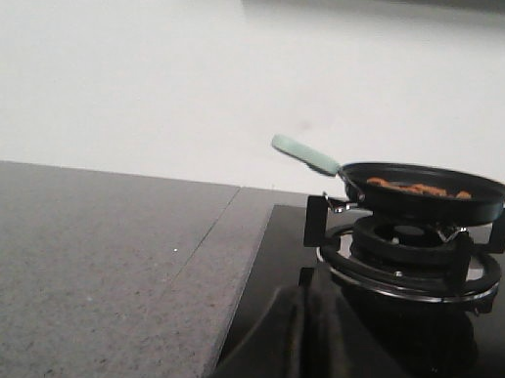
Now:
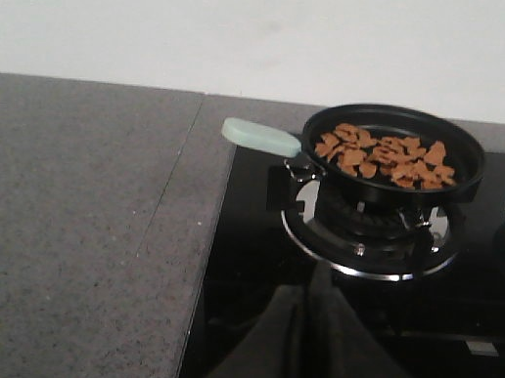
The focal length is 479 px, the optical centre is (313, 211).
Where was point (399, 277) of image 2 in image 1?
[440, 300]
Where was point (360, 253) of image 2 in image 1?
[398, 276]
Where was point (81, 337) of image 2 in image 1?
[121, 326]
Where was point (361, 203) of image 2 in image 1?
[396, 239]
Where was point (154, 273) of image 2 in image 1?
[194, 287]
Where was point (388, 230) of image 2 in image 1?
[425, 254]
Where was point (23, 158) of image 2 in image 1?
[74, 214]
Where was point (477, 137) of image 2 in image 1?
hidden
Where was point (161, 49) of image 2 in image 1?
[205, 147]
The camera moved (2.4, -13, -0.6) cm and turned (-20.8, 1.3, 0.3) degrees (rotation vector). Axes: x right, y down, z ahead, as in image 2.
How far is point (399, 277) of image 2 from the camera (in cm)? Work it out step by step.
Match in image 1: (440, 300)
Lens distortion: small
With the camera's turn undone = (440, 300) rotated by (20.8, -1.3, -0.3) degrees = (428, 124)
Disparity in y = 124 - 277 = -153 px
Pixels from centre = 124 - 211 = -87 px
Depth = (focal length · move down - pixels from centre · move ahead) / disparity = (479 · (-13) - (-87) · (-0.6)) / (-153) = (-6227 - 52.2) / (-153) = -6279.2 / (-153) = 41.0 cm
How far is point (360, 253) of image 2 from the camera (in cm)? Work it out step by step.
Match in image 1: (398, 276)
Lens distortion: small
With the camera's turn undone = (398, 276) rotated by (20.8, -1.3, -0.3) degrees = (388, 99)
Disparity in y = 99 - 253 = -154 px
Pixels from centre = 99 - 211 = -112 px
Depth = (focal length · move down - pixels from centre · move ahead) / disparity = (479 · (-13) - (-112) · (-0.6)) / (-154) = (-6227 - 67.2) / (-154) = -6294.2 / (-154) = 40.9 cm
